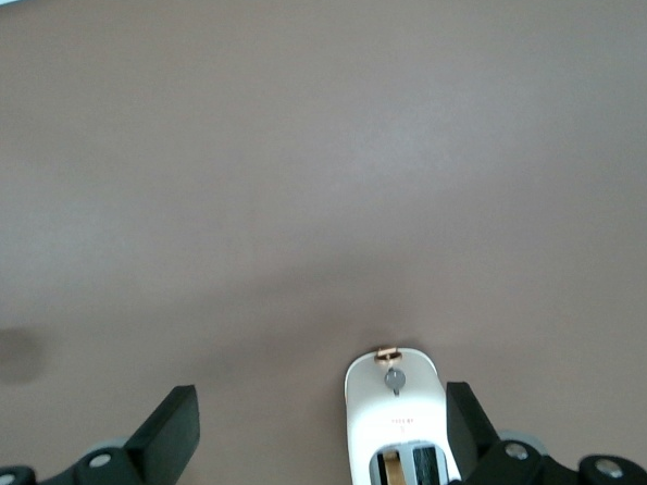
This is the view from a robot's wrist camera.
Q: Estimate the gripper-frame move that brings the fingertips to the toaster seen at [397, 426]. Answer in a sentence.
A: In the end effector's frame, the offset from the fingertips to the toaster seen at [397, 426] is 0.067 metres to the right, 0.194 metres down and 0.298 metres forward.
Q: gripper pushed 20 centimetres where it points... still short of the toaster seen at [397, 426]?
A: Yes.
